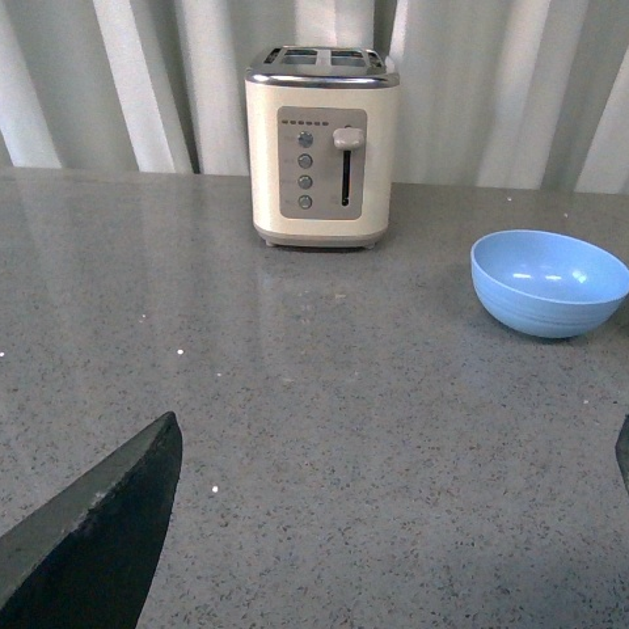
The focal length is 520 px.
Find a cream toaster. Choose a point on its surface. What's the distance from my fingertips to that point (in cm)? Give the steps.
Where the fingertips would meet: pixel (391, 432), depth ≈ 10.2 cm
Cream toaster: pixel (321, 104), depth ≈ 48.4 cm
Ahead = object depth - fingertip depth = 48.4 - 10.2 = 38.2 cm
Right of the fingertips ≈ -3.1 cm
Down from the fingertips ≈ -22.4 cm
Distance = √(ahead² + right² + down²) = √(38.2² + (-3.1)² + (-22.4)²) = 44.4 cm
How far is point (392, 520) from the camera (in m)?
0.29
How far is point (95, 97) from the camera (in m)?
0.75
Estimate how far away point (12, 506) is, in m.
0.29
